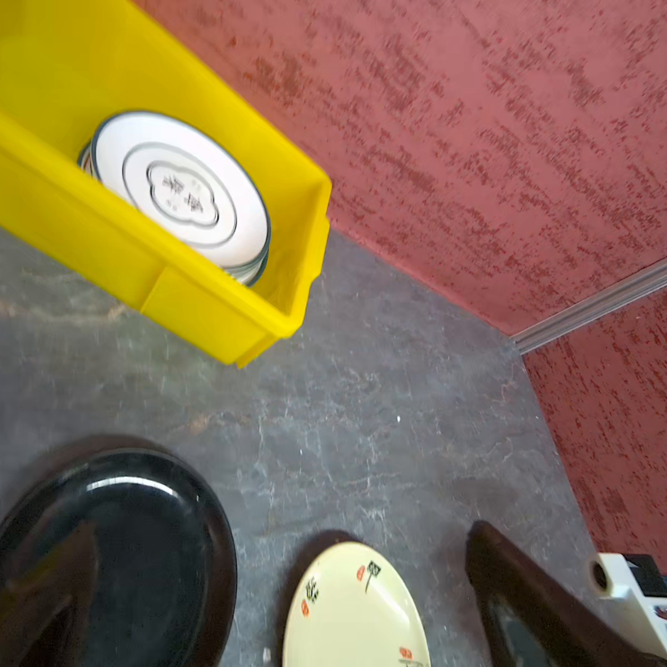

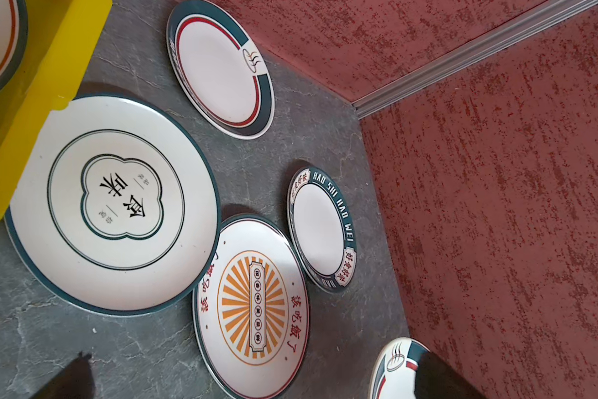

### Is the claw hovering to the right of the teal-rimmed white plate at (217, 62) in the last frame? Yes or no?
Yes

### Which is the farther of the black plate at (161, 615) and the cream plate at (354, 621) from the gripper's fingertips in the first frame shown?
The cream plate

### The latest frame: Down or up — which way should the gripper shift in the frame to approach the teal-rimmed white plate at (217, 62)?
Up

